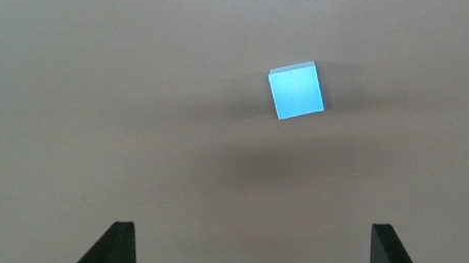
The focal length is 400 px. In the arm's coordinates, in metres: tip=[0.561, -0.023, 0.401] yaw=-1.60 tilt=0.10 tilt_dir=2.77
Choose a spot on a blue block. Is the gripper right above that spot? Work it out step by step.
Blue block: at (293, 84)
Where the gripper would land: (282, 75)
Gap right in the image ≈ 0.015 m
Gap up in the image ≈ -0.013 m
Image right, in the arm's axes = (cos(yaw), sin(yaw)) = (cos(-1.60), sin(-1.60)) = (-0.029, -1.000)
Image up, in the arm's axes = (-sin(yaw), cos(yaw)) = (1.000, -0.029)
Move = gap right × image right + gap up × image up = 0.015 × (-0.029, -1.000) + (-0.013) × (1.000, -0.029) = (-0.013, -0.015) m
Target = tip + move = (0.561, -0.023) + (-0.013, -0.015) = (0.548, -0.038) m
Length of the move = √((-0.013)² + (-0.015)²) = 0.01985 m
Lined up (within 0.02 m)? 0.01985 < 0.02, so yes
